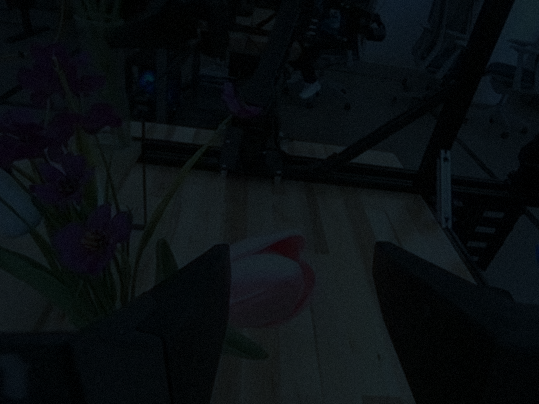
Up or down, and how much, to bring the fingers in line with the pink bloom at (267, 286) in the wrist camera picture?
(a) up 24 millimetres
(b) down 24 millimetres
b
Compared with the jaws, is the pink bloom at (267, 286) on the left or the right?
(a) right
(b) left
b
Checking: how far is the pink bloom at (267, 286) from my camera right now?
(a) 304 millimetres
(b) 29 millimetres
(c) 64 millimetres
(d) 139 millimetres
d
